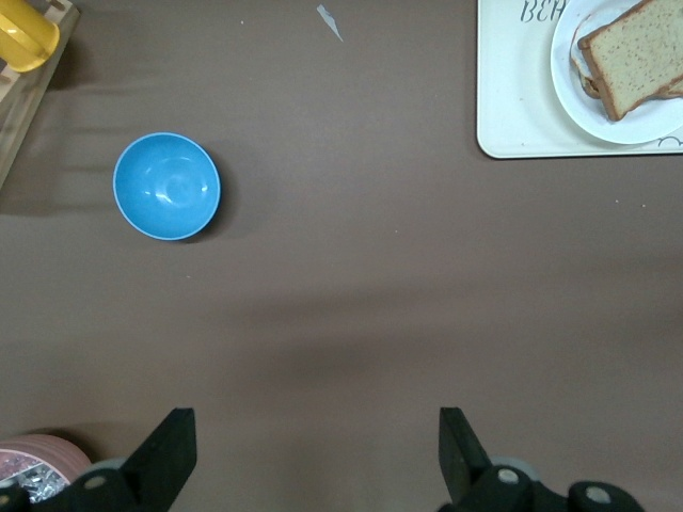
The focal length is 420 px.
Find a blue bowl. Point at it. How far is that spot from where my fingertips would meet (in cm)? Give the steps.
Where the fingertips would meet: at (318, 416), depth ≈ 16.4 cm
Blue bowl: at (168, 186), depth ≈ 55.7 cm
Ahead = object depth − fingertip depth = 55.7 − 16.4 = 39.3 cm
Right of the fingertips ≈ -22.9 cm
Down from the fingertips ≈ -16.3 cm
Distance = √(ahead² + right² + down²) = √(39.3² + (-22.9)² + (-16.3)²) = 48.3 cm
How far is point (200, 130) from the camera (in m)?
0.562
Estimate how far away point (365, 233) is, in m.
0.586
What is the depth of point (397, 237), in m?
0.588
